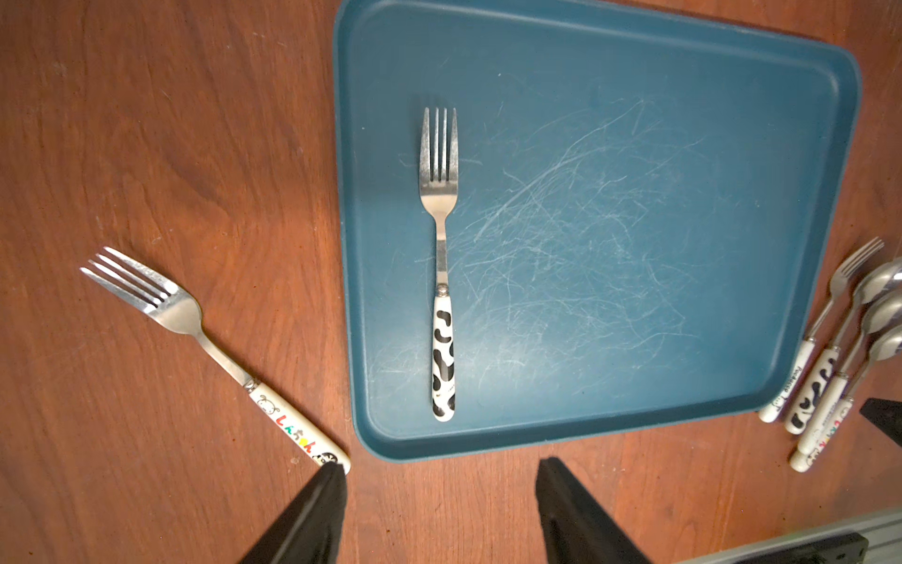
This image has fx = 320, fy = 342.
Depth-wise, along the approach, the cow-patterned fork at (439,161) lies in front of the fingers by 5.3 inches.
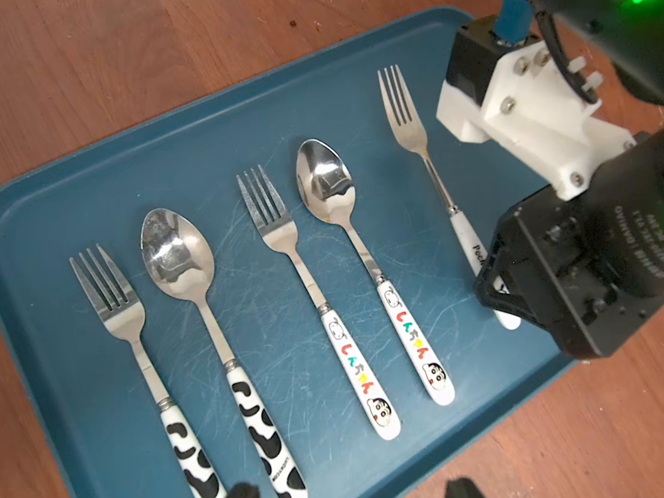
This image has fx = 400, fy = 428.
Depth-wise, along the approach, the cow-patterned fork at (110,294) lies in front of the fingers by 5.7 inches.
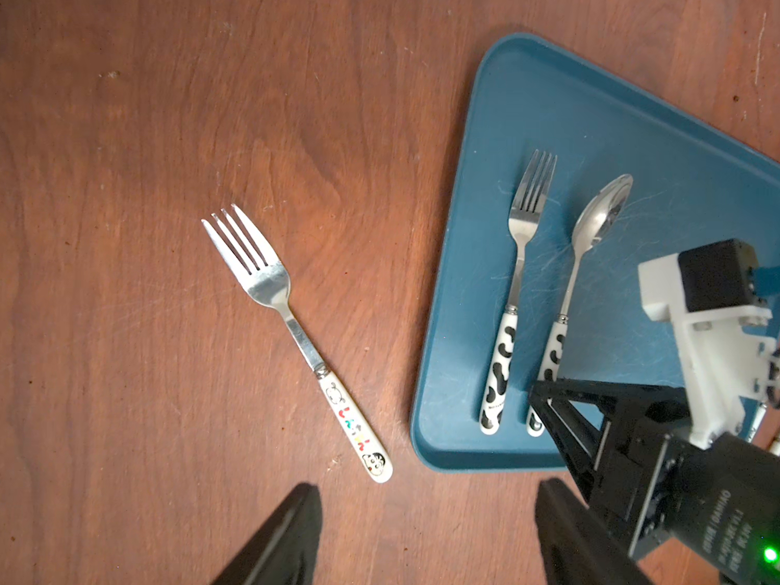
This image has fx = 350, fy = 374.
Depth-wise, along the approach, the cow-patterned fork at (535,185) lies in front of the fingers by 6.8 inches.
